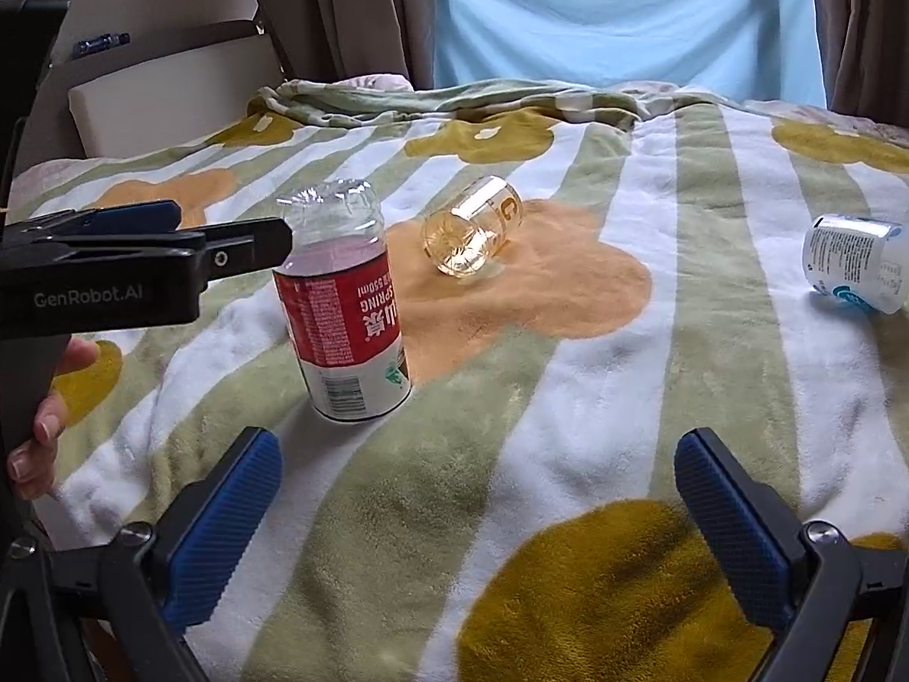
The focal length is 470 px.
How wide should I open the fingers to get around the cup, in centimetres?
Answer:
I'd put it at 5.4 cm.
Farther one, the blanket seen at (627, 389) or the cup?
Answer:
The cup is further away.
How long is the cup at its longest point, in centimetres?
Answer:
It's about 8.8 cm long.
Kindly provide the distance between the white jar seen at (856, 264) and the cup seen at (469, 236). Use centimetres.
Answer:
I get 27.1 cm.
